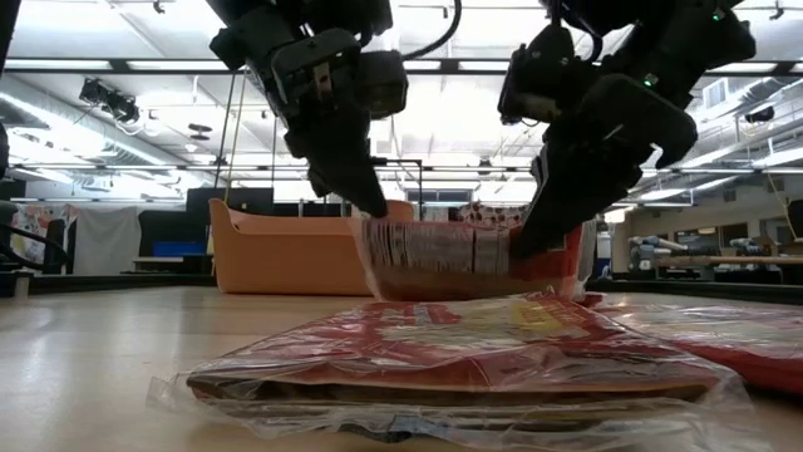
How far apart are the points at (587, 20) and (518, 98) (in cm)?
6.9
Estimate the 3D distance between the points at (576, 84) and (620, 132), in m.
0.082
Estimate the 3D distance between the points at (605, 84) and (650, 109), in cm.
2.4
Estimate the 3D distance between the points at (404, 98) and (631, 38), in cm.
17.4
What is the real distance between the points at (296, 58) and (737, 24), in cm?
28.5
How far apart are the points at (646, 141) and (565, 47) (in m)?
0.094
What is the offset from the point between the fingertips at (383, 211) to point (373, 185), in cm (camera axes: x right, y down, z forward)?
-0.7, -2.0, -0.7
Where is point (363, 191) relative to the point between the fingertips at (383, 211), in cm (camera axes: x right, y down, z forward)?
-1.5, -1.5, -0.9
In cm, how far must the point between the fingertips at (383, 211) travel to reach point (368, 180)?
2.7
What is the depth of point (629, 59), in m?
0.269
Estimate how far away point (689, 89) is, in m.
0.270
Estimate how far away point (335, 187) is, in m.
0.327
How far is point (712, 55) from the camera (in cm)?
26.8
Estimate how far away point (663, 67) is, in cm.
25.9
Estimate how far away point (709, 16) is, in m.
0.259
